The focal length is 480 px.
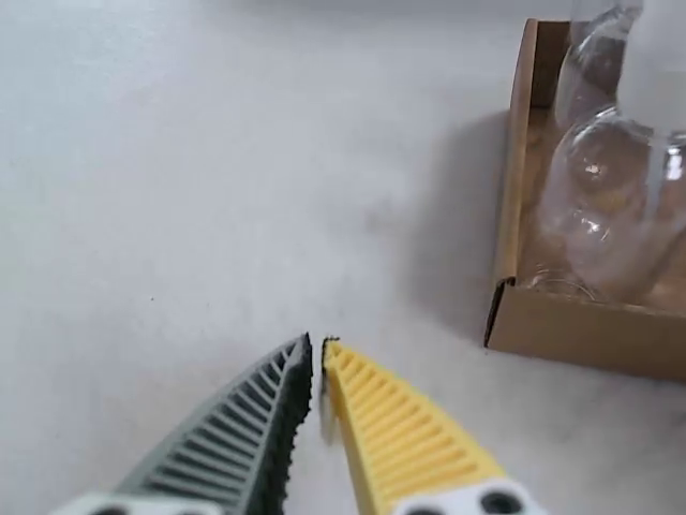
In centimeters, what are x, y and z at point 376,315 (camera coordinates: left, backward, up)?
(-1.4, -20.7, -2.4)

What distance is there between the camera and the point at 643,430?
0.174m

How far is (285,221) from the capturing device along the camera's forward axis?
241 mm

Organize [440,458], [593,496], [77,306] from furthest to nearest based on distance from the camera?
1. [77,306]
2. [593,496]
3. [440,458]

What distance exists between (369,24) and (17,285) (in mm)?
269

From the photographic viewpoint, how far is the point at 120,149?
28.7cm

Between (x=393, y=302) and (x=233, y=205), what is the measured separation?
0.101 m

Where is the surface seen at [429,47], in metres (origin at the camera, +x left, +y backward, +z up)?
(-0.055, -0.313, 0.136)

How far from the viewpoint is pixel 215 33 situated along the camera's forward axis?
351 millimetres

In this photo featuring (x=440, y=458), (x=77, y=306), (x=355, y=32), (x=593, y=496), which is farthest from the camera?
(x=355, y=32)

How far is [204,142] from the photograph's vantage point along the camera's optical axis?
28.2cm

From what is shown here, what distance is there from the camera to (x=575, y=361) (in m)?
0.188

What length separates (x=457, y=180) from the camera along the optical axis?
24.4 cm

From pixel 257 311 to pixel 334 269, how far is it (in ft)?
0.130

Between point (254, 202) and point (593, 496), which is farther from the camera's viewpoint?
point (254, 202)

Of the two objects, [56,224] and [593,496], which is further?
[56,224]

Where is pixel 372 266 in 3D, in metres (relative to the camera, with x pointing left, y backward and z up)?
(-0.013, -0.220, -0.003)

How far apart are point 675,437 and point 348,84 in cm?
24.2

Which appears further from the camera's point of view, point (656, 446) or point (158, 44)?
point (158, 44)

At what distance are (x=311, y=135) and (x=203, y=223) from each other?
3.11 inches

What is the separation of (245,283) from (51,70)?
251mm

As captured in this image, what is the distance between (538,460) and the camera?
6.62 inches

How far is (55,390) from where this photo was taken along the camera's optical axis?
204 millimetres
